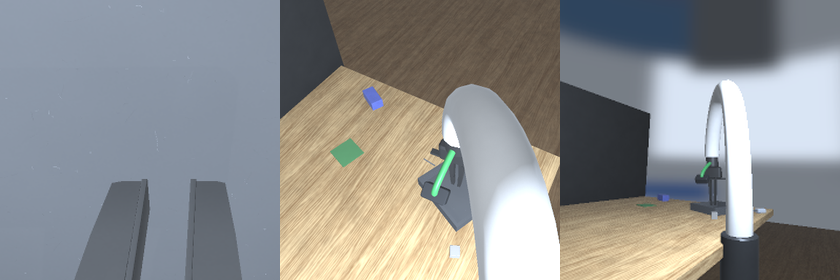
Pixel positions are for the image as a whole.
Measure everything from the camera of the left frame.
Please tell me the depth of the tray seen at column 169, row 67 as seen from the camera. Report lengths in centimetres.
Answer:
Somewhere near 13.7 centimetres.
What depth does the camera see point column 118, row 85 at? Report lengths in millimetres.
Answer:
Point column 118, row 85 sits about 142 millimetres away.
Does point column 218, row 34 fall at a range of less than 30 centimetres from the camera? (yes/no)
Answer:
Yes.
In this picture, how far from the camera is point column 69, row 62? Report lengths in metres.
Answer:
Its depth is about 0.140 metres.
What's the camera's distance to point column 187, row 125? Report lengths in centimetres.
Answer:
Roughly 14.5 centimetres.
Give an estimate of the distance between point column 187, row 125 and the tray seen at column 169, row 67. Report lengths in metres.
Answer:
Roughly 0.016 metres in a straight line.
